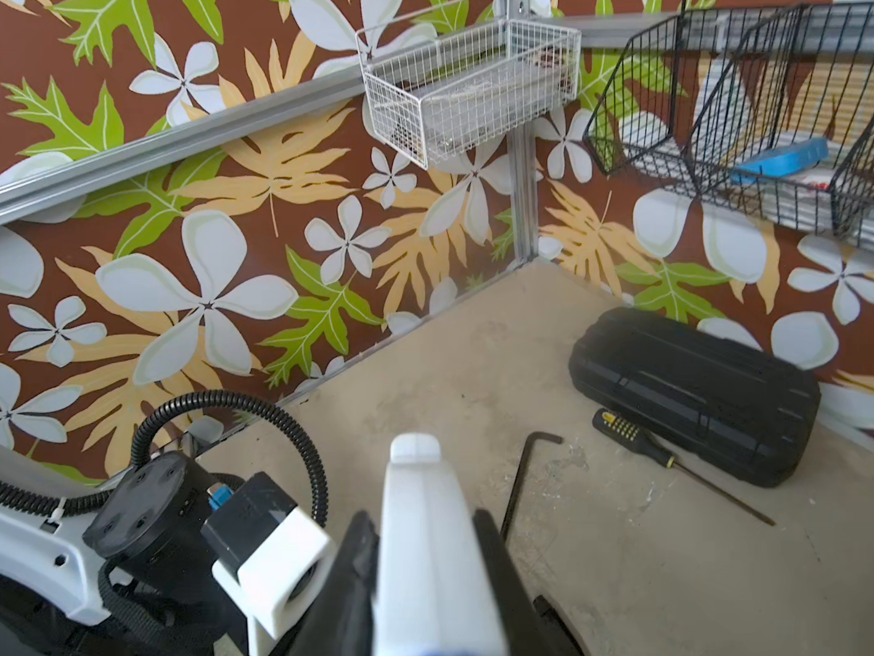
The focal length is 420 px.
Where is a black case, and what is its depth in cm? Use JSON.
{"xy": [692, 391], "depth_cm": 48.0}
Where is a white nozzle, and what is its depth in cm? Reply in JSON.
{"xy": [426, 538], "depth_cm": 7.6}
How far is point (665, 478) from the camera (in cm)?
48.2
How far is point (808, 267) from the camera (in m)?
0.473
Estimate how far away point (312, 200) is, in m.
0.635
